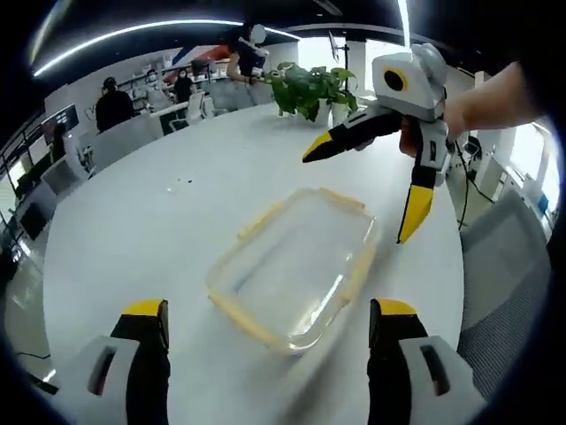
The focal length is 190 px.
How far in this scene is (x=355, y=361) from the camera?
0.14m

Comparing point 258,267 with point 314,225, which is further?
point 314,225

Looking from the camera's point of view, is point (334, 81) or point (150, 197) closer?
point (150, 197)

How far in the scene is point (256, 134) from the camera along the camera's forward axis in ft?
2.11

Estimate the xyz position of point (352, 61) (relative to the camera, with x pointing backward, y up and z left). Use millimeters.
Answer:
(-3424, 4056, -1974)

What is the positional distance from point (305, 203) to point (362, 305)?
197mm

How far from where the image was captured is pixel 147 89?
2.60 metres

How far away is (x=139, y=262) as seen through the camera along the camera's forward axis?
0.23 m

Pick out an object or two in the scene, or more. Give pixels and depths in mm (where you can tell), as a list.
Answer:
- white table (159, 221): 306 mm
- potted plant (309, 88): 576 mm
- clear plastic food container (296, 266)
- grey chair (504, 266)

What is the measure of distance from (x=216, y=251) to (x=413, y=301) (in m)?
0.28

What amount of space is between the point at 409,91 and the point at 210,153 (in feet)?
1.74

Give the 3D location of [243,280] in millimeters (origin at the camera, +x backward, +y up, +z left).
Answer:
(-220, -81, 42)

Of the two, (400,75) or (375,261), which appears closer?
(400,75)

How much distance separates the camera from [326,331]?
16.7 centimetres

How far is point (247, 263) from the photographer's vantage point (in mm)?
239

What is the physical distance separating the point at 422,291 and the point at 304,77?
0.74 meters

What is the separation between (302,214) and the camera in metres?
0.31

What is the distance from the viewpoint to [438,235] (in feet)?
0.84
